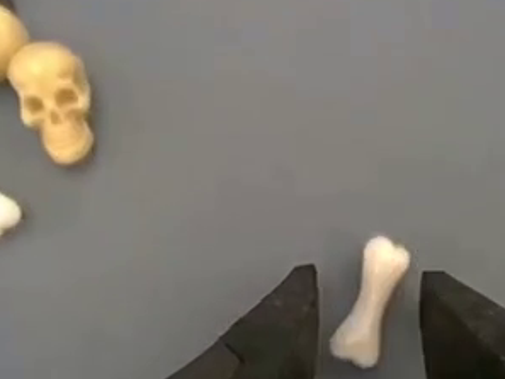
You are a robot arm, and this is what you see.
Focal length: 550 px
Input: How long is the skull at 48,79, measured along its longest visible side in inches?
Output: 1.0 in.
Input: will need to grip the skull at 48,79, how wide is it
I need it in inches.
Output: 0.5 in.
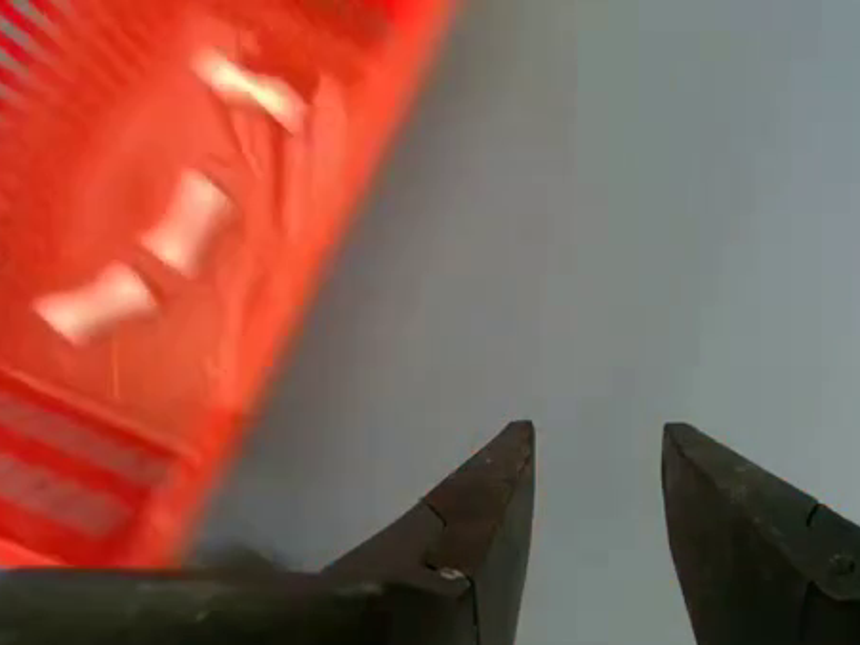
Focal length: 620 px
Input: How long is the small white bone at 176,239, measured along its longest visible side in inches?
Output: 1.0 in.
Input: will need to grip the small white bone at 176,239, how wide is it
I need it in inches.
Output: 0.5 in.
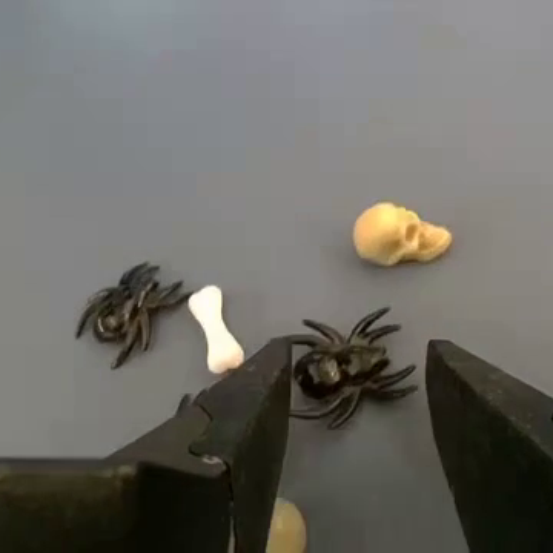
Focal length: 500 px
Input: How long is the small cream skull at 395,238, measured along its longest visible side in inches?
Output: 1.0 in.
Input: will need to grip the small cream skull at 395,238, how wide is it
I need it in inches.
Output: 0.5 in.
